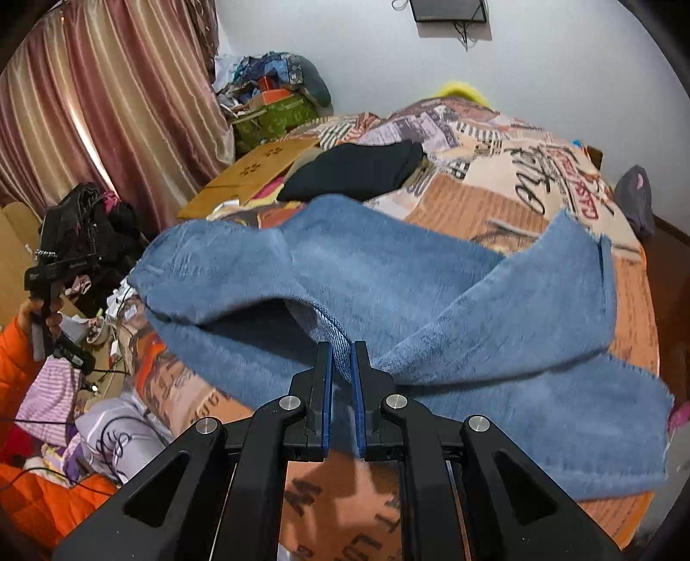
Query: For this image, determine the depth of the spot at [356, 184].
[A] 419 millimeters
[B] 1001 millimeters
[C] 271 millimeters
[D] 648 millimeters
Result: [A] 419 millimeters
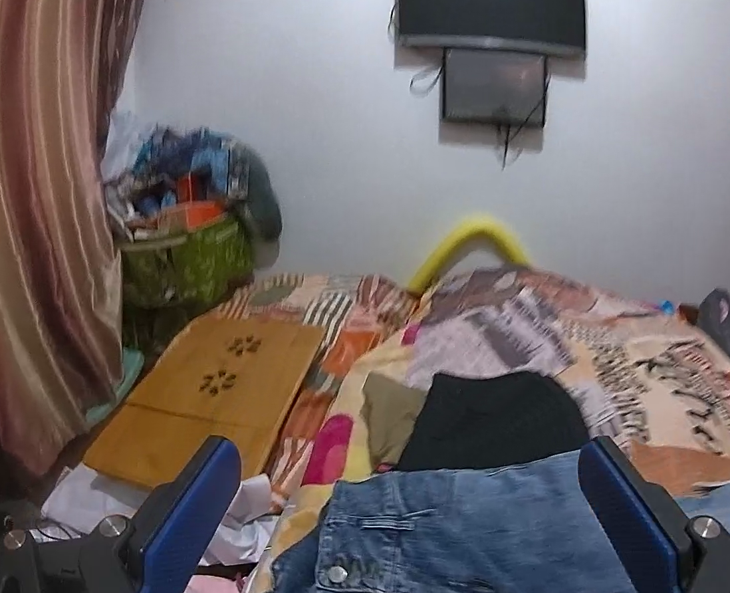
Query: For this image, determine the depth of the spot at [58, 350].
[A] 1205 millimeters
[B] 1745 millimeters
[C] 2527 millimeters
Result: [A] 1205 millimeters
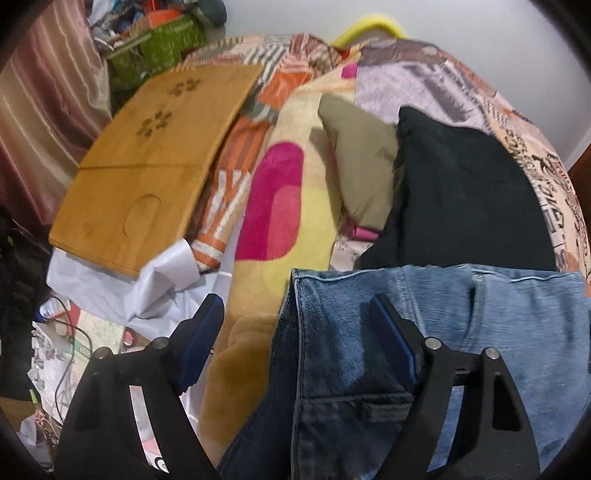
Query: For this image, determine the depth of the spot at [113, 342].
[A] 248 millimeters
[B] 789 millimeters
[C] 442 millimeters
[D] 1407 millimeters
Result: [A] 248 millimeters
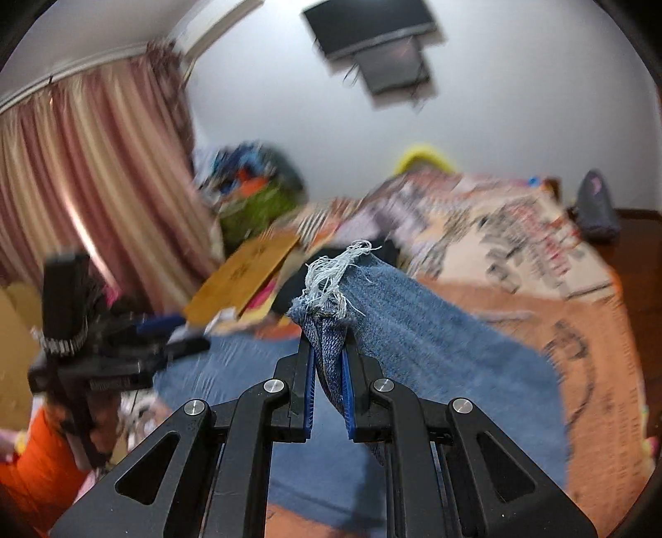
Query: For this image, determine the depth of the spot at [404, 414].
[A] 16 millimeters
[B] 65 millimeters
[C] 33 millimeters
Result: [B] 65 millimeters
